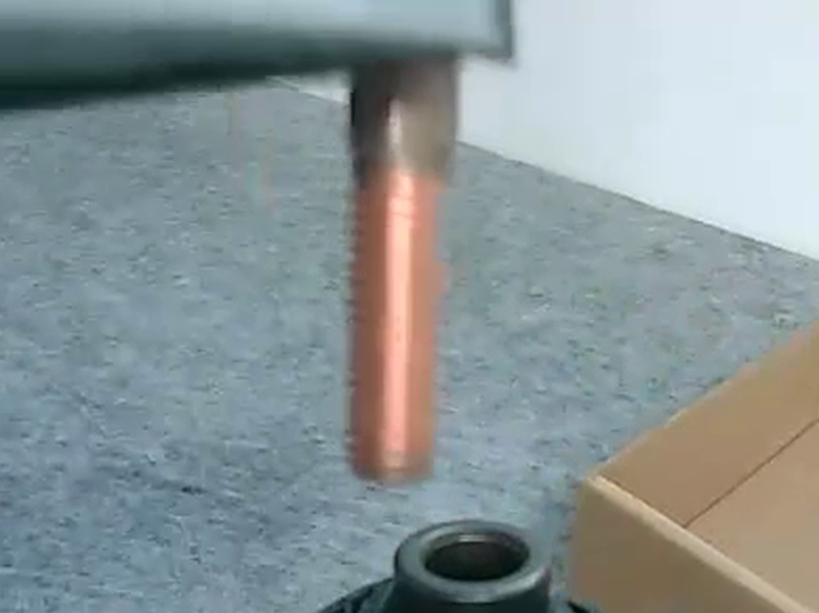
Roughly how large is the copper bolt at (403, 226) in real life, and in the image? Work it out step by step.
Physical size ≈ 4.4 cm
Edge pixels: (403, 62), (403, 481)
Size in pixels = 481 - 62 = 419 px
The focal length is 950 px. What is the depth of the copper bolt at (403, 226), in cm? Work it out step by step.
Depth = focal length * physical size / size in pixels = 950 * 4.4 / 419 = 10.0 cm
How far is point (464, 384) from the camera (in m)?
0.361
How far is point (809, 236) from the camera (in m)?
0.466
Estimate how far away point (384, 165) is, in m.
0.097
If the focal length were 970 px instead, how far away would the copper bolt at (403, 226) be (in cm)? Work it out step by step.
Depth = focal length * physical size / size in pixels = 970 * 4.4 / 419 = 10.2 cm
